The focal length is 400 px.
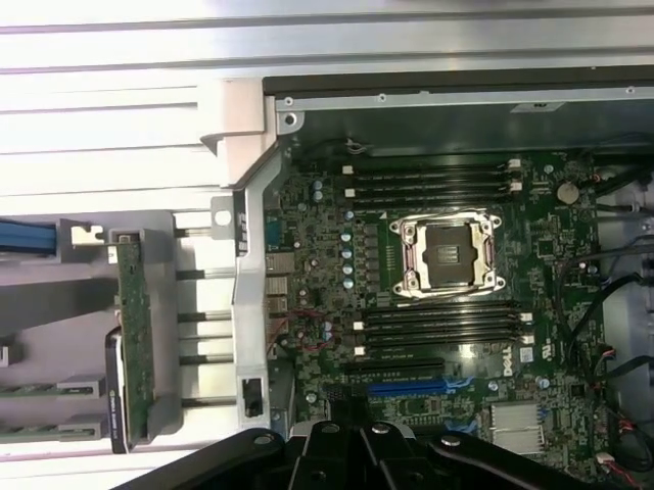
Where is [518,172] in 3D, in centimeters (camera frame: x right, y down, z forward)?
(17.1, -6.9, 35.5)

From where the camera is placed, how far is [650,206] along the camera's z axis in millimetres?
378

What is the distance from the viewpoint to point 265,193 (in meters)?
0.234

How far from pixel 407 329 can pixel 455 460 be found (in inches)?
10.71

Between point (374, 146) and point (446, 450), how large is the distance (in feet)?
0.884

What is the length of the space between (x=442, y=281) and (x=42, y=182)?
38.4cm

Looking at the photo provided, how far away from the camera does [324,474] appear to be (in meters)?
0.083

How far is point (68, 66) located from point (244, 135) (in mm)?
283

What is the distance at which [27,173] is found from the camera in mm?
375

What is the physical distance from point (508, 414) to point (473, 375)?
4.6cm

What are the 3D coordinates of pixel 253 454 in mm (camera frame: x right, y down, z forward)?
(-17, 48, 93)

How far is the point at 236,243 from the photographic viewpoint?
0.745 ft

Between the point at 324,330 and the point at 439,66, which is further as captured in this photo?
the point at 439,66

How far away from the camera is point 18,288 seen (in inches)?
9.92

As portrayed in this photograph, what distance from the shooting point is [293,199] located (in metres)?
0.364

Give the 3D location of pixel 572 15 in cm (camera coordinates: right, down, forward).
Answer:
(23.7, -22.5, 38.2)

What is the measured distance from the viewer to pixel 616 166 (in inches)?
14.87

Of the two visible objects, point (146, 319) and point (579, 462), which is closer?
point (146, 319)

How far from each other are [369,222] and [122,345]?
224 mm

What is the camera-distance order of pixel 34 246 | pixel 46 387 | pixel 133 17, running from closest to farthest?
pixel 34 246, pixel 46 387, pixel 133 17

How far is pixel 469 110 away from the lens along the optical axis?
0.763 feet

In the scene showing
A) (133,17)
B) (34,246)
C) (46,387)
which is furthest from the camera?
(133,17)

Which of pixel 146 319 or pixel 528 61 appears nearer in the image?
pixel 146 319
